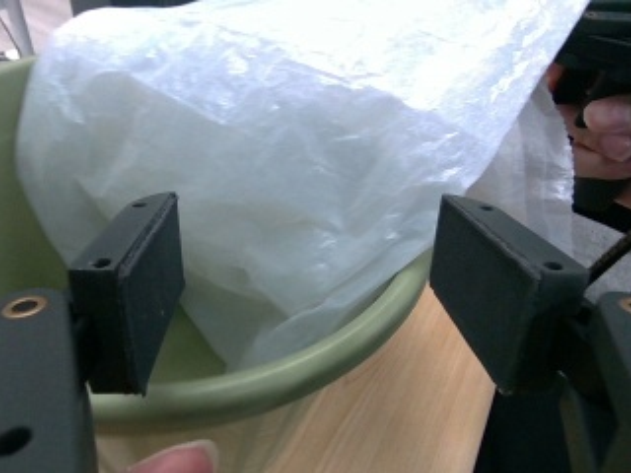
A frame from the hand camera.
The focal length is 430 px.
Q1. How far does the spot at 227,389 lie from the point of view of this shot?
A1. 103 mm.

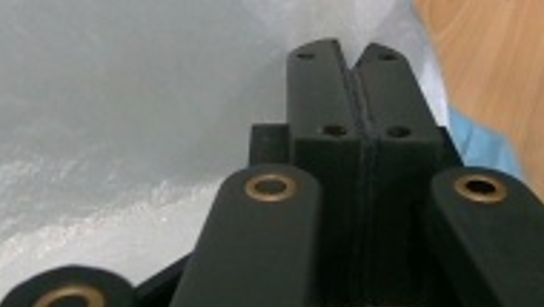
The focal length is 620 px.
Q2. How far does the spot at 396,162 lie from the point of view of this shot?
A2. 84 mm.

